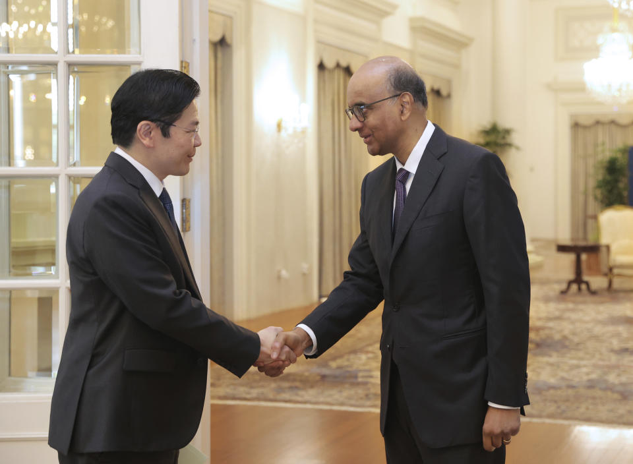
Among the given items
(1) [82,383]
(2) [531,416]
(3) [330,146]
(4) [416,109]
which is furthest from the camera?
(3) [330,146]

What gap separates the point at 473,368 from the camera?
1924 mm

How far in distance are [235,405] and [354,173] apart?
21.5 ft

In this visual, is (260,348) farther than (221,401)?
No

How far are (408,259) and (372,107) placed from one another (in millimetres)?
449

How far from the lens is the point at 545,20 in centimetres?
1822

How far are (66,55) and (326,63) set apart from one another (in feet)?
25.3

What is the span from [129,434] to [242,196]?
22.4 feet

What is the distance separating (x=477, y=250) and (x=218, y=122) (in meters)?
6.78

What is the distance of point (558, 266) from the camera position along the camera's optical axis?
14344 mm

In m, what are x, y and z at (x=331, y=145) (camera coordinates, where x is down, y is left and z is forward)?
(-1.27, -0.23, 10.49)

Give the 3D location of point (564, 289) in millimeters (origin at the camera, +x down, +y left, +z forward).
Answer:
(871, -3749, 10703)

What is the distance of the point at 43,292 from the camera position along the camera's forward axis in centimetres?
273

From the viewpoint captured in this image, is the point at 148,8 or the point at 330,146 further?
the point at 330,146

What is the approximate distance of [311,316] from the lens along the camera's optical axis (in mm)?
2408

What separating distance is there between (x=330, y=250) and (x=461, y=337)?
8507 millimetres

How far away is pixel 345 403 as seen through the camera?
4977 millimetres

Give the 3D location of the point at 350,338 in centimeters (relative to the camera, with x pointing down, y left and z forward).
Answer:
(112, -36, 744)

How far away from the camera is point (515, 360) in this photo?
1.87 meters

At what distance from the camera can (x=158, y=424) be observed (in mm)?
1789

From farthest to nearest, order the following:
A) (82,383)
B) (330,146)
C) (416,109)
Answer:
(330,146)
(416,109)
(82,383)

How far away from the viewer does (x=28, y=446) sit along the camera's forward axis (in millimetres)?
2680

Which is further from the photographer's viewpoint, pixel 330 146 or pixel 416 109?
pixel 330 146
